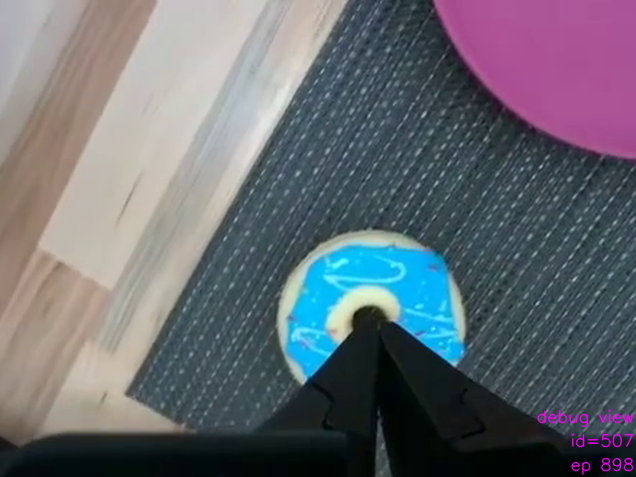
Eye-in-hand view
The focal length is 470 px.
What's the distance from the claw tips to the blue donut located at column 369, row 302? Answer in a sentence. The distance from the fingertips to the blue donut located at column 369, row 302 is 3.5 inches.
